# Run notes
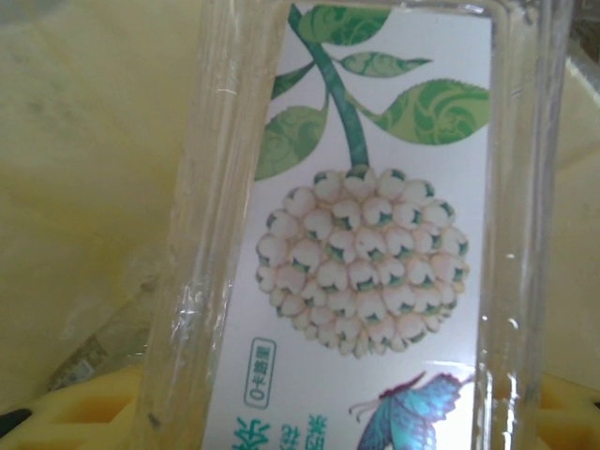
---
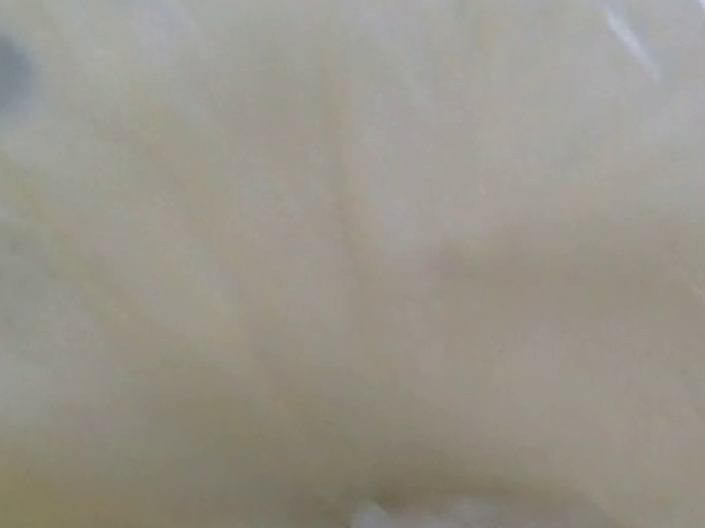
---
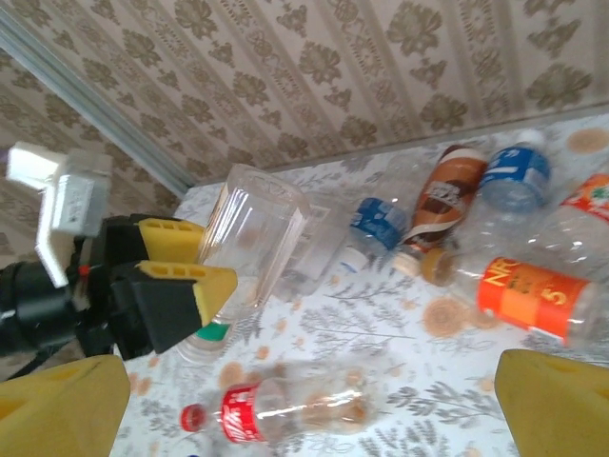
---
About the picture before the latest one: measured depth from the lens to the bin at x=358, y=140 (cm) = 19.7
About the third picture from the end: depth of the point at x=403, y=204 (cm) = 6.5
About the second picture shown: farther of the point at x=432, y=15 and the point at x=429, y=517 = point at x=429, y=517
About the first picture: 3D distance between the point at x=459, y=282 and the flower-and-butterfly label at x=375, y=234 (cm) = 1.6
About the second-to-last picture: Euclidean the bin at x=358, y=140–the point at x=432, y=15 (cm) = 3.5
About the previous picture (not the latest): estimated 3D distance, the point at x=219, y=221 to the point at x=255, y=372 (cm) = 6.3
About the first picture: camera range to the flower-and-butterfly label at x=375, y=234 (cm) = 6.4
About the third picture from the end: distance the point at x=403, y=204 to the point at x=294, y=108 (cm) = 2.7
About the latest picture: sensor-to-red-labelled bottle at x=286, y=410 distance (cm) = 38.7
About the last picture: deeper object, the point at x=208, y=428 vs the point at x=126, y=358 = point at x=208, y=428
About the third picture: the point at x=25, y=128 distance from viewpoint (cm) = 67.6
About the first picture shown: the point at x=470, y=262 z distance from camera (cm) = 6.1
